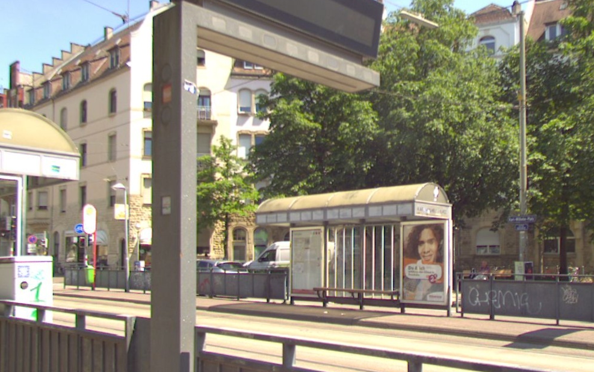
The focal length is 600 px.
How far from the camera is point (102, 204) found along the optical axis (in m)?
47.9

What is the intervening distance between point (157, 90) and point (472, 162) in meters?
20.5

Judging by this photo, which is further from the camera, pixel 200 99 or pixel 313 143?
pixel 313 143

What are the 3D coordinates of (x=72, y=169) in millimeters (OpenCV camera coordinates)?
(-2669, -175, 7483)

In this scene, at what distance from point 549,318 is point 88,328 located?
9.53m

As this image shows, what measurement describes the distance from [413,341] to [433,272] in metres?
3.20

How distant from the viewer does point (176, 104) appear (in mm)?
3315

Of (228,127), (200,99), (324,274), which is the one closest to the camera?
(200,99)

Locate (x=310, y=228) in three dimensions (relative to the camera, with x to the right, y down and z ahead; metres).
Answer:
(0.38, 1.12, 16.23)

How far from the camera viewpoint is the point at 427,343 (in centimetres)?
1011

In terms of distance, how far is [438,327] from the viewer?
1111cm

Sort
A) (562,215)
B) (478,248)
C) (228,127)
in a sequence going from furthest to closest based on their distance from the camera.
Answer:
(228,127), (478,248), (562,215)

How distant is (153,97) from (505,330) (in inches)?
342

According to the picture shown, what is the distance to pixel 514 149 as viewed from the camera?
22.5 m

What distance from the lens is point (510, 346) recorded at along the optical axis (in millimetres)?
9560

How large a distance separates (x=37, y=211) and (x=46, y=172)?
51774mm

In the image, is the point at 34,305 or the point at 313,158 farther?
the point at 313,158

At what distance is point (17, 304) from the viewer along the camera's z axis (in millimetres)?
5209

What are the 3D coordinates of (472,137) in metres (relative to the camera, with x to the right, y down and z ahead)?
(6.74, -1.81, 22.82)

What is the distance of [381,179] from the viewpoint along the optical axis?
26596 millimetres

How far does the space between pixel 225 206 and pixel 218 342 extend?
3120 cm

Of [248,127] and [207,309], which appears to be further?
[248,127]

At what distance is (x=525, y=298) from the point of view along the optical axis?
1168 centimetres
